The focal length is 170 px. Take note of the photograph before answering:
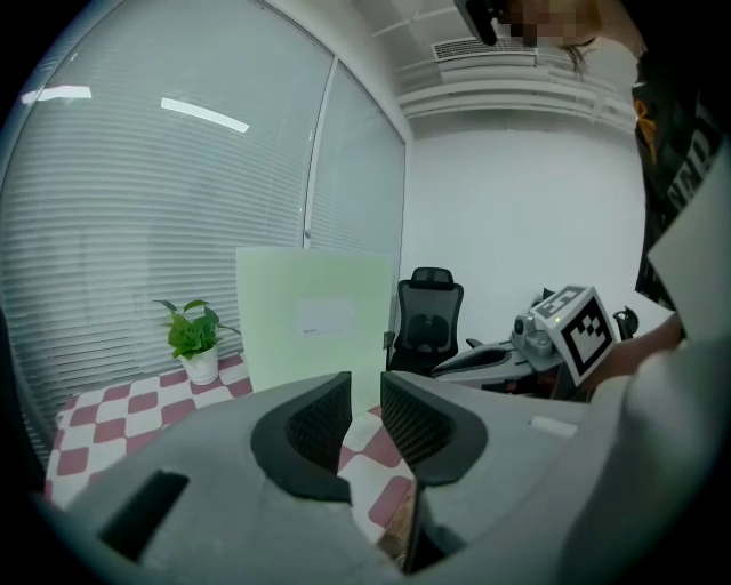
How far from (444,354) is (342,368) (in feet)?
4.130

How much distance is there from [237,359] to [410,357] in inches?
44.54

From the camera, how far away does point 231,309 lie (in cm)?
49.6

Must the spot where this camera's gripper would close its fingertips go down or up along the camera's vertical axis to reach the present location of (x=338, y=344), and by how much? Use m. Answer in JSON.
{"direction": "down", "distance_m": 0.033}

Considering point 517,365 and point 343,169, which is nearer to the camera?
point 517,365

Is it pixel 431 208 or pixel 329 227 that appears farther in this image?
pixel 431 208

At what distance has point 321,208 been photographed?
77.2 centimetres

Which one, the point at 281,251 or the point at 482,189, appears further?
the point at 482,189

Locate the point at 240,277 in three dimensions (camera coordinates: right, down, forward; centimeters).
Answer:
(-15.9, -1.6, 18.8)

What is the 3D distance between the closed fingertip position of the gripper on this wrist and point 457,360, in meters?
0.134

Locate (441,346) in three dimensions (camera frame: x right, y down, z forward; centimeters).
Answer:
(59.8, 45.8, 128.5)

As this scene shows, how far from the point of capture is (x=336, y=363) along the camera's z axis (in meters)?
0.269

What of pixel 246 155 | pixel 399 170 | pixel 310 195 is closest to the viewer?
pixel 246 155

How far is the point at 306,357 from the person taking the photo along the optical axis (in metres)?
0.241

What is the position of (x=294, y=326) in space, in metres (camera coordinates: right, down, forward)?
(-0.100, 0.050, 0.224)

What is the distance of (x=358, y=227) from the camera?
104.5 centimetres

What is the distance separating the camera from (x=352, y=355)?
0.931ft

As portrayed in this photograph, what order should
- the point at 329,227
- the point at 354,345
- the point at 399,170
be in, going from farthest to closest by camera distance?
the point at 399,170 > the point at 329,227 > the point at 354,345

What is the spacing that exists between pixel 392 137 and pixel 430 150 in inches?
22.85

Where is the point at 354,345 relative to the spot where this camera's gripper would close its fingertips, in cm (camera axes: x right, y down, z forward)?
(-2.9, 4.1, 17.2)

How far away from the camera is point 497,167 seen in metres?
1.291

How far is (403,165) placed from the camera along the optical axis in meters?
1.567

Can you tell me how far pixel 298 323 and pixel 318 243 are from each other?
63.6 centimetres

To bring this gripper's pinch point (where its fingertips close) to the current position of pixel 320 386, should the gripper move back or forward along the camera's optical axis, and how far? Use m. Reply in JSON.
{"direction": "back", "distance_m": 0.021}

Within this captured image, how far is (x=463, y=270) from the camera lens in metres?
1.536

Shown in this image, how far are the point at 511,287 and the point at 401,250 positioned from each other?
114.2 cm

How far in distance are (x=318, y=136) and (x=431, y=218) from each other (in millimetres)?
1302
